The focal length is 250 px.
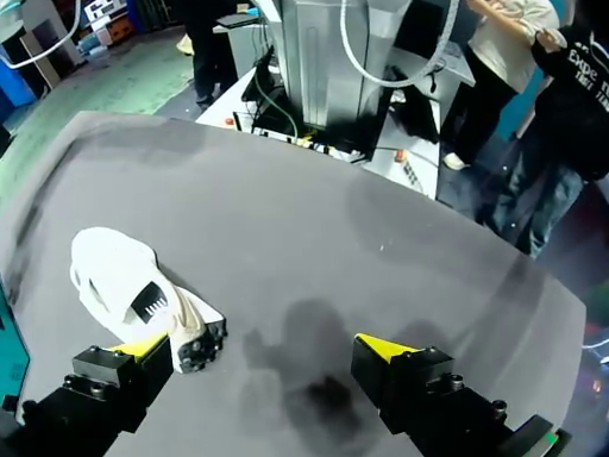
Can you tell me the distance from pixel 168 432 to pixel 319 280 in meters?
0.29

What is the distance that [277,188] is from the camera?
1.252 feet

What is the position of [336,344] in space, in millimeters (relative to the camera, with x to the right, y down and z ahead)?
(41, 138, 278)

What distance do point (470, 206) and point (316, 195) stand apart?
1428mm

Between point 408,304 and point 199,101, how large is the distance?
6.074ft

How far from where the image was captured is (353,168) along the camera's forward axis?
404 mm

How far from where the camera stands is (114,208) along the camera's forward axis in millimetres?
367

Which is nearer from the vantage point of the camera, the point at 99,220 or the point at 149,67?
the point at 99,220

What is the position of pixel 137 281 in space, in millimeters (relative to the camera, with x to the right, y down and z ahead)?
(-185, 57, 232)

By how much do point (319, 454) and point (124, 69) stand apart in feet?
14.02

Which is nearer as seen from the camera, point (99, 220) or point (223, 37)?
point (99, 220)

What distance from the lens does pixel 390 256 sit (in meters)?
0.33

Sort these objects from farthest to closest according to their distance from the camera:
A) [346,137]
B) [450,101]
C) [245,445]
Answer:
[450,101] → [346,137] → [245,445]

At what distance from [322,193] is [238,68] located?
114.2cm

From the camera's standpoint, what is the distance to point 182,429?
0.21 m

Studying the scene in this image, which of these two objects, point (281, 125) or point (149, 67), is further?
point (149, 67)

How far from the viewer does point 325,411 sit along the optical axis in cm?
23.9

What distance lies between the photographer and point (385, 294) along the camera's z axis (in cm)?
30.8

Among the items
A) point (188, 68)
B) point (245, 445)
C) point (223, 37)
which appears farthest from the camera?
point (188, 68)

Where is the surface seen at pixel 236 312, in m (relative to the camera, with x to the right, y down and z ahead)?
(-0.084, 0.104, 0.294)

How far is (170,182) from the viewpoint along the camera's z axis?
389 mm

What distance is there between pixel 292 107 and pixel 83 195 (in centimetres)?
65.9

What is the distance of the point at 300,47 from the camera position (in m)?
0.52
